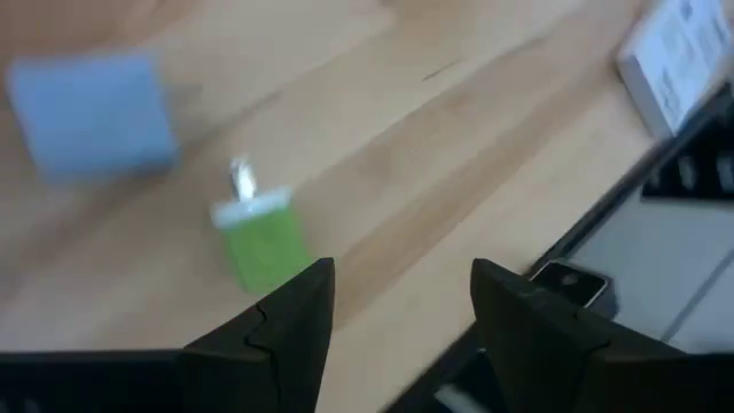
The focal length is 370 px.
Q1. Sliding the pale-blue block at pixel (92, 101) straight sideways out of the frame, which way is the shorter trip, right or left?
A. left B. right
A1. A.

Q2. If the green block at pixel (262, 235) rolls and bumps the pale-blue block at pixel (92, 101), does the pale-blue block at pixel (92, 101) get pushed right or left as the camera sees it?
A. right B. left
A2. B.

